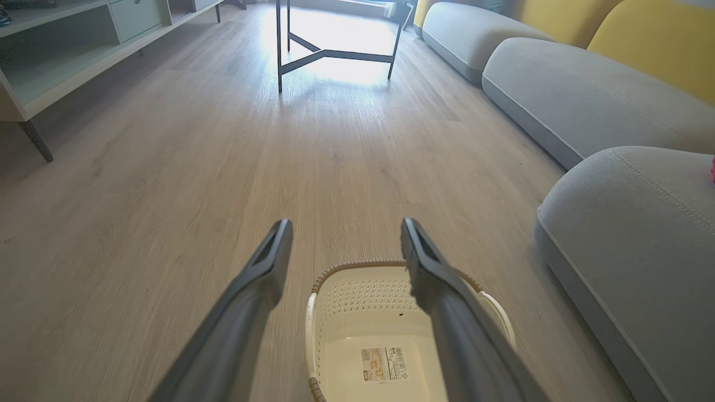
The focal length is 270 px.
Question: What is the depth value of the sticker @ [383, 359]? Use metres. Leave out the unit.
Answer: 0.496

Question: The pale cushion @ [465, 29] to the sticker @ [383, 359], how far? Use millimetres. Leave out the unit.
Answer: 1990

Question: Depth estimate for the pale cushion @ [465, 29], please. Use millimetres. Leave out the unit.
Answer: 1764

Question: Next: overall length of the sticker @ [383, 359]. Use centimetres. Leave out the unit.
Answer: 7.8

